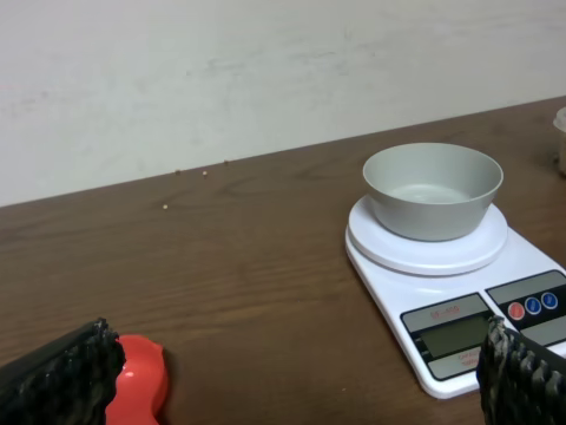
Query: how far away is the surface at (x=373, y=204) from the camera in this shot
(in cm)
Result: 34.7 cm
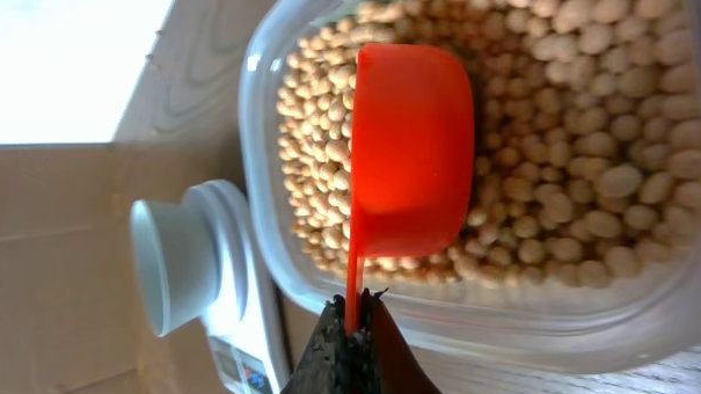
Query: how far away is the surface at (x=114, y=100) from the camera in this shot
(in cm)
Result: 71.6 cm
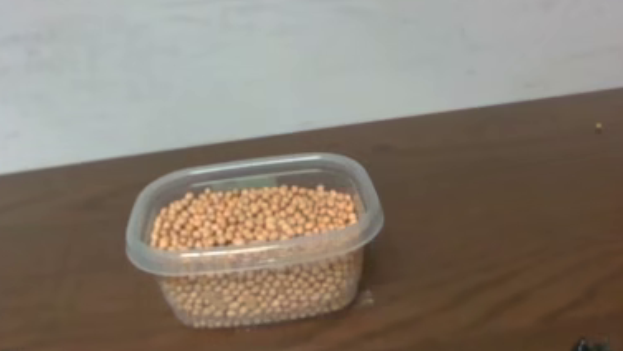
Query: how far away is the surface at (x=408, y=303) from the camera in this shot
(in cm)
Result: 35.5 cm
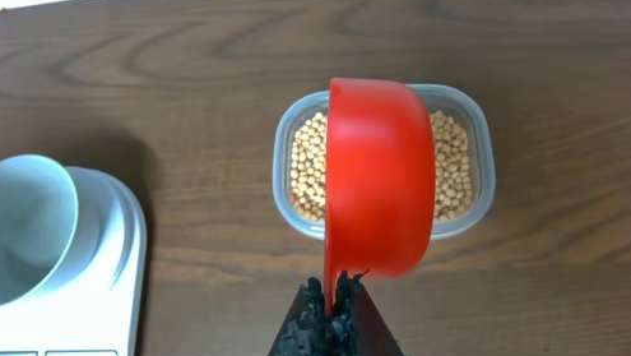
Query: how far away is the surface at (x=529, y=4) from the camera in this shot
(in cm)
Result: 41.9 cm
